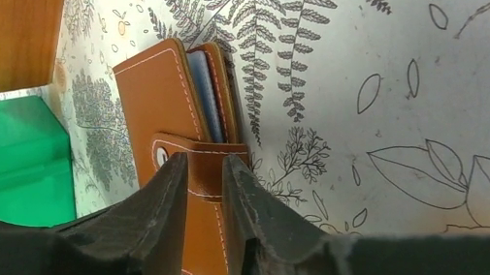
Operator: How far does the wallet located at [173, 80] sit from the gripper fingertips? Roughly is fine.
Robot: 4 centimetres
